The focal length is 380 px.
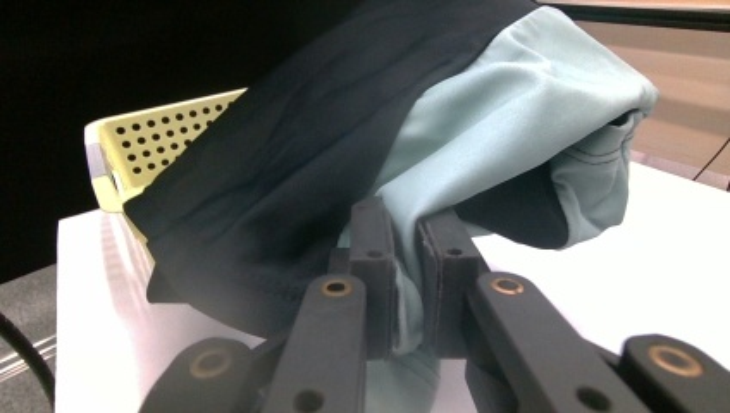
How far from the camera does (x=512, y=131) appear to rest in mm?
94

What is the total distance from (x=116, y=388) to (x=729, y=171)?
5.196 ft

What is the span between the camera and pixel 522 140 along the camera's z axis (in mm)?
94

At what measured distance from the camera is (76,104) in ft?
3.08

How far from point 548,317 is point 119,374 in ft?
0.88

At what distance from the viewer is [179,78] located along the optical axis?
1023 millimetres

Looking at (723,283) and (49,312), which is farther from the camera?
(49,312)

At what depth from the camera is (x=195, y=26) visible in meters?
0.97

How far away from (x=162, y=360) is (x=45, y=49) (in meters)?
0.96

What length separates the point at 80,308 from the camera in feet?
0.92

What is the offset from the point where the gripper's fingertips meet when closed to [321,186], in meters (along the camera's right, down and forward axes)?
(-0.022, -0.012, 0.001)

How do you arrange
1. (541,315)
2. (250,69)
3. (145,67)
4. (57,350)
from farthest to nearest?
(250,69) → (145,67) → (57,350) → (541,315)

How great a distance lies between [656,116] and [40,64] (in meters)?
1.76

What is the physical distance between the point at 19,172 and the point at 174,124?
879mm

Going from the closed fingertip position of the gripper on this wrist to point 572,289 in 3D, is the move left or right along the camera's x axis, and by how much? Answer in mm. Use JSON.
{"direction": "right", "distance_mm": 143}

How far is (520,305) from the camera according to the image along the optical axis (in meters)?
0.06

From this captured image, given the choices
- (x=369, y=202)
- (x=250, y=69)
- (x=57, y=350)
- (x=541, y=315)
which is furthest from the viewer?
(x=250, y=69)

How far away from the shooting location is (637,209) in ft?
1.14

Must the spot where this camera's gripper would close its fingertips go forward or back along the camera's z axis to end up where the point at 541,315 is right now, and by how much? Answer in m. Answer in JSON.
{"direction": "back", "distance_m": 0.051}

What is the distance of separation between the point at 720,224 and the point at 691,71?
3.717ft

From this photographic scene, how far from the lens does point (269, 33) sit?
42.64 inches

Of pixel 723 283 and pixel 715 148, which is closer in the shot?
pixel 723 283

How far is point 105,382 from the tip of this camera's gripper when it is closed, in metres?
0.23

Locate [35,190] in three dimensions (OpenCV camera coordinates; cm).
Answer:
(-89.9, -4.3, 101.4)

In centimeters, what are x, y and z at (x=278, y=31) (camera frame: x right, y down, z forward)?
(-25.3, -51.1, 109.3)

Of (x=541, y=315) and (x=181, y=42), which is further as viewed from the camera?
(x=181, y=42)

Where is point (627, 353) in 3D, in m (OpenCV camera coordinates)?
(0.039, 0.022, 0.055)
